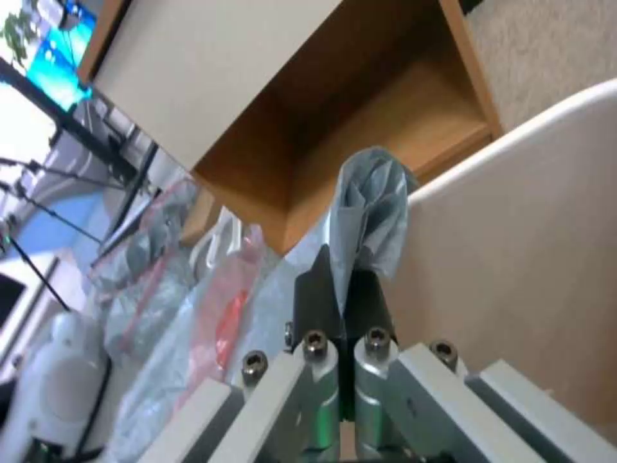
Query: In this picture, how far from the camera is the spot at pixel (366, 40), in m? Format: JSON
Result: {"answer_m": 0.665}
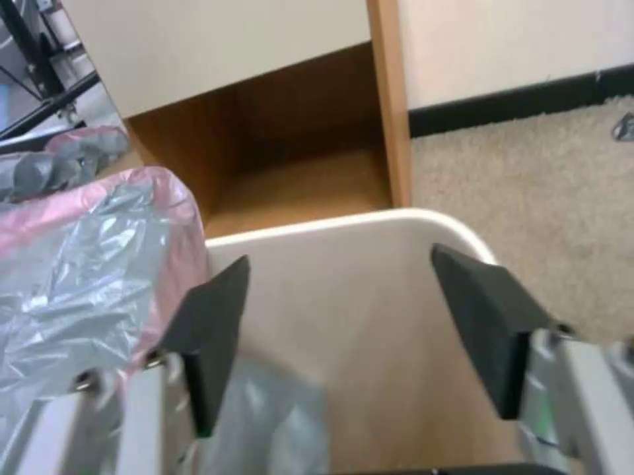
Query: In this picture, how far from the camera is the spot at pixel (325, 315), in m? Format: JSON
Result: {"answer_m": 0.251}
